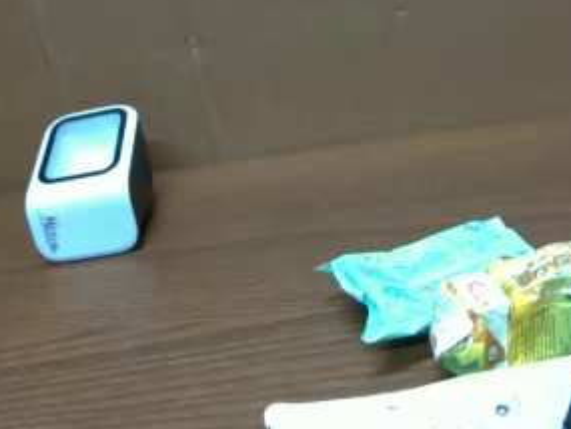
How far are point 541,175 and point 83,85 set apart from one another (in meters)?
0.433

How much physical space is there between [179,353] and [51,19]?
1.251ft

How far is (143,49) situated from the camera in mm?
615

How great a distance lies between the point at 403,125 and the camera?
62.0 centimetres

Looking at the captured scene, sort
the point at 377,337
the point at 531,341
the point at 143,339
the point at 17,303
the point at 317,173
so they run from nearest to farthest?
the point at 531,341
the point at 377,337
the point at 143,339
the point at 17,303
the point at 317,173

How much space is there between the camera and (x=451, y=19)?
568mm

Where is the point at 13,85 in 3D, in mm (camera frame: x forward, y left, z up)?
(649, 283, 134)

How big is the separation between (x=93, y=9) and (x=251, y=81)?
0.166m

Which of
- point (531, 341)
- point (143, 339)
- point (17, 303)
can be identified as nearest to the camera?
point (531, 341)

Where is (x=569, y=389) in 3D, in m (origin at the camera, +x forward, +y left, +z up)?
(0.279, -0.117, -0.072)

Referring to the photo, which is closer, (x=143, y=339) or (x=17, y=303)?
(x=143, y=339)

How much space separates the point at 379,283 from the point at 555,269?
0.095 m

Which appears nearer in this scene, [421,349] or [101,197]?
[421,349]

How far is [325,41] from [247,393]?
34.7cm

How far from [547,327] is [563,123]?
1.048 feet

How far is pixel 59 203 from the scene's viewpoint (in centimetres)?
51.6

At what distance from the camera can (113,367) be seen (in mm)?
404

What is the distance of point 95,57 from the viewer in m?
0.624

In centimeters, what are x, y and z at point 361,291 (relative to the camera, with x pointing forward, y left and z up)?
(37.5, -4.2, -4.3)

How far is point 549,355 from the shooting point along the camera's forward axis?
0.319 metres

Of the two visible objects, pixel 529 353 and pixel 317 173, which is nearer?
pixel 529 353

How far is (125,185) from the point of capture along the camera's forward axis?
0.512m

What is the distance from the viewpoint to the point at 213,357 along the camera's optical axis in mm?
396
